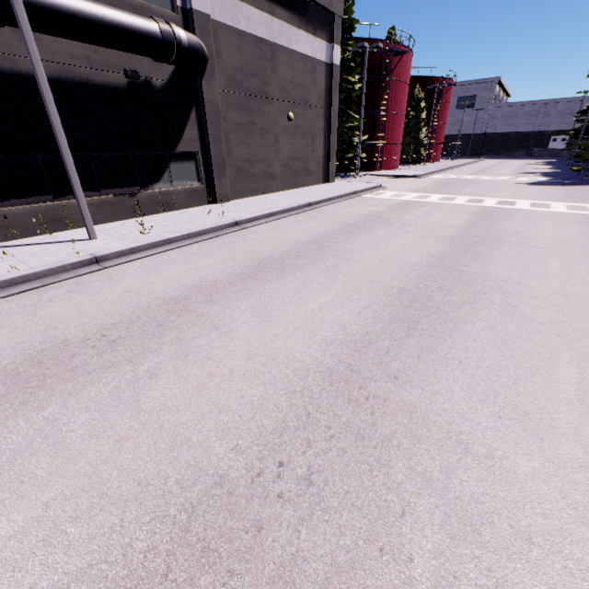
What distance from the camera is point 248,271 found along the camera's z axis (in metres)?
7.34

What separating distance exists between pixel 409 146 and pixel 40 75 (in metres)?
48.4

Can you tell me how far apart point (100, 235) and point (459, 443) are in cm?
1107

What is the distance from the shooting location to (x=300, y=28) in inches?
657

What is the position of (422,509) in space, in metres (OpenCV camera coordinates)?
(1.07, 1.79, 2.46)

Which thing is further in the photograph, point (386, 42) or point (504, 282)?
point (386, 42)

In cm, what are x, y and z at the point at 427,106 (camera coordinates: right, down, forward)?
(1970, -2788, 4362)

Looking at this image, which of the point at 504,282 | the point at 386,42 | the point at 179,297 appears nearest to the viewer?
the point at 179,297

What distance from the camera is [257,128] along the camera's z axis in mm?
16016

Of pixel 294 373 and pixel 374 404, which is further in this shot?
pixel 294 373

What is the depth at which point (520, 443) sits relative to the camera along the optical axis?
117 inches

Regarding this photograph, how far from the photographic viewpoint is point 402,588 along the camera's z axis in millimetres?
2018

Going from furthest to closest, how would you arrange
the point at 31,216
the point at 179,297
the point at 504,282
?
1. the point at 31,216
2. the point at 504,282
3. the point at 179,297

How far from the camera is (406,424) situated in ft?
10.5

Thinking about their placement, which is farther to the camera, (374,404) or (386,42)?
(386,42)

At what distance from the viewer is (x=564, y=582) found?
2033 millimetres

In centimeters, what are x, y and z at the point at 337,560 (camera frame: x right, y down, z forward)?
(31, 195, 216)

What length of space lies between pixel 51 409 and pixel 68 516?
150 centimetres

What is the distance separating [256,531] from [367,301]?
13.9ft

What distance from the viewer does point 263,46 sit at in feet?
49.2

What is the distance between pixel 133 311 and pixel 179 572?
14.6 ft

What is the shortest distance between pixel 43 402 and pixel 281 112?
18.2 meters

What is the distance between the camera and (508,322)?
501 cm
